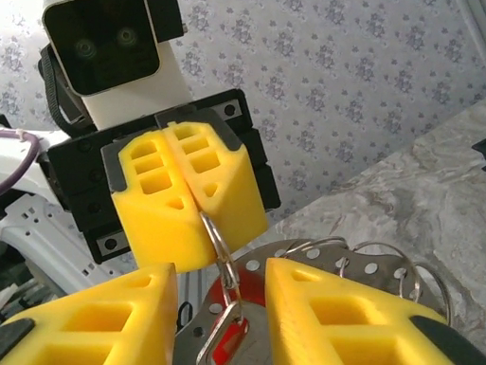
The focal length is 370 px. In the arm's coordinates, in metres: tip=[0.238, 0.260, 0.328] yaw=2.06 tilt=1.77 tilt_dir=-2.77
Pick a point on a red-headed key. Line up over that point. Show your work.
Red-headed key: at (230, 341)
Spot straight below the gripper: (242, 309)
Gap right in the image ≈ -0.007 m
Gap up in the image ≈ -0.002 m
Image right, in the arm's axes = (cos(yaw), sin(yaw)) = (cos(2.06), sin(2.06)) = (-0.470, 0.883)
Image up, in the arm's axes = (-sin(yaw), cos(yaw)) = (-0.883, -0.470)
Move = gap right × image right + gap up × image up = -0.007 × (-0.470, 0.883) + (-0.002) × (-0.883, -0.470) = (0.005, -0.005) m
New position = tip + move = (0.238, 0.260) + (0.005, -0.005) = (0.243, 0.255) m
Distance to move = √(0.005² + (-0.005)²) = 0.007 m
Already lined up (within 0.02 m)? 0.007 < 0.02, so yes
